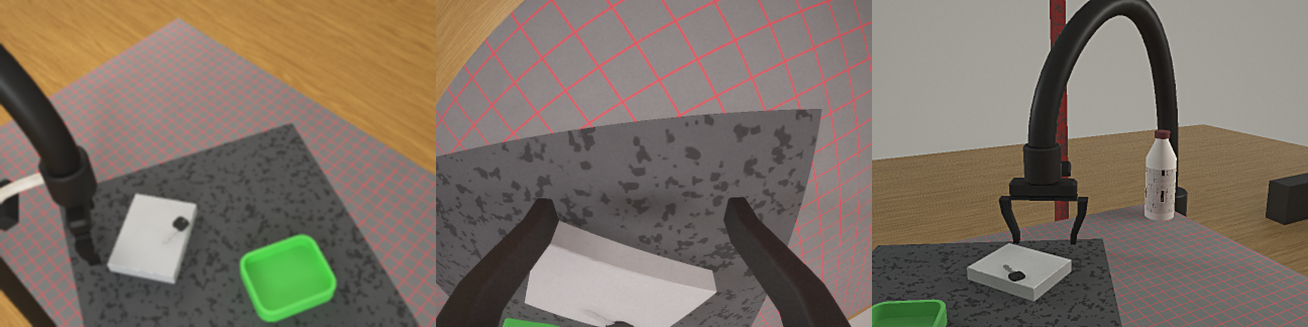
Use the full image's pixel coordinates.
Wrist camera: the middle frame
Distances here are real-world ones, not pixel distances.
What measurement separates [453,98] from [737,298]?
268mm

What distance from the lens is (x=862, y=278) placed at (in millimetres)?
215

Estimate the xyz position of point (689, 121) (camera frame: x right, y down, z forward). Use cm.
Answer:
(1.6, -2.0, 11.5)

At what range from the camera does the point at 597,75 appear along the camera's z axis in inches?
4.09

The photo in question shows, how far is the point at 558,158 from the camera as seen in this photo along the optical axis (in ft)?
0.406

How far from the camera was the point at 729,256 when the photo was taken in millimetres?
165

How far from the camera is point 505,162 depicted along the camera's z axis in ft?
0.407

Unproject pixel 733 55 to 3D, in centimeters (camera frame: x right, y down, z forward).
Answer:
(3.6, -4.8, 10.0)

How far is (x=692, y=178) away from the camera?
0.131 m

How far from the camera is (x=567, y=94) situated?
10.8 centimetres

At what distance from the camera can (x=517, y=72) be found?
10.0 centimetres

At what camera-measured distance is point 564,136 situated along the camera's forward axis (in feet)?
0.386

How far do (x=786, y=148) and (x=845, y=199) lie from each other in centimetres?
7.9

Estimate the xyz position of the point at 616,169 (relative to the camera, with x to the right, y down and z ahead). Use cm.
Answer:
(-1.9, 0.3, 12.8)
